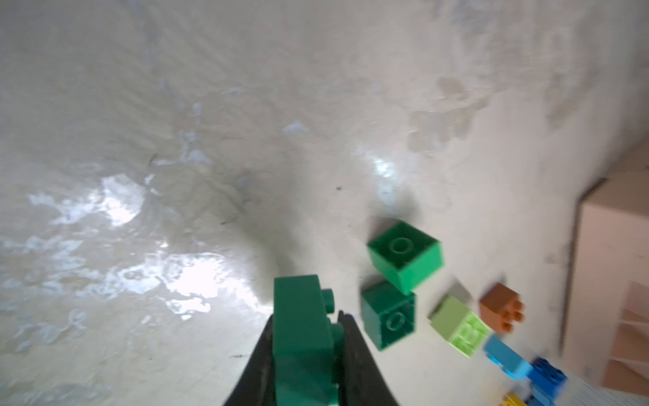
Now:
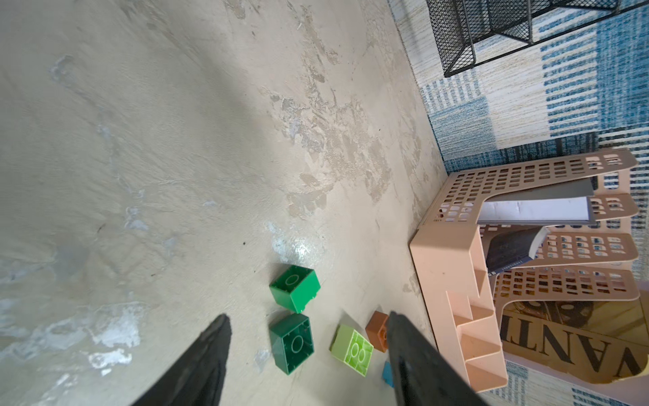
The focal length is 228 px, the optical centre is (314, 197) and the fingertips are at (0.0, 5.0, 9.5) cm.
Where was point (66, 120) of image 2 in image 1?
out of view
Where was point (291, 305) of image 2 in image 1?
[396, 280]
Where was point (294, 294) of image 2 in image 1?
[406, 272]
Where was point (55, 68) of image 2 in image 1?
out of view
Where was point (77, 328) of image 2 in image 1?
[150, 275]
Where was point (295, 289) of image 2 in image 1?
[409, 266]
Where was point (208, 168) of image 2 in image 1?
[291, 65]
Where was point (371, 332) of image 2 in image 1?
[487, 308]
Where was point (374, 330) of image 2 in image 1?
[492, 307]
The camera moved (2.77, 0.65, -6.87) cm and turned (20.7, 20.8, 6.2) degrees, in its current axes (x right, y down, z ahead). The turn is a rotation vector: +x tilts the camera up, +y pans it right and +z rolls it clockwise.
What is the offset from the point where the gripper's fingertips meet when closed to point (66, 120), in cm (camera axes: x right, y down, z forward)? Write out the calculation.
Match in image 1: out of view, so can't triangulate
Estimated depth ≈ 12.4 cm
Right of the camera ≈ -13.5 cm
Down from the camera ≈ -3.9 cm
Offset = (right, down, depth) − fingertips = (-13.5, -3.9, 12.4) − (0.0, 5.0, 9.5) = (-13.5, -8.9, 2.9) cm
Between the fingers? no
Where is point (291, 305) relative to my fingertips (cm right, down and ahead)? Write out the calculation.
Match in image 1: (396, 280)
Lens distortion: small
Corrected for the turn = (396, 280) rotated by (-20.7, -20.8, -6.2) degrees = (331, 375)
Disparity in y = 375 − 305 = 70 px
Pixels from centre = 375 − 197 = 178 px
Depth = (focal length × move down − pixels from centre × move ahead) / disparity = (228 × 0.65 − 178 × (-6.87)) / 70 = (148.2 − (-1222.86)) / 70 = 1371.06 / 70 = 19.6 cm
Right of the camera ≈ -2.0 cm
Down from the camera ≈ 8.8 cm
Offset = (right, down, depth) − fingertips = (-2.0, 8.8, 19.6) − (0.0, 5.0, 9.5) = (-2.0, 3.8, 10.1) cm
Between the fingers? no
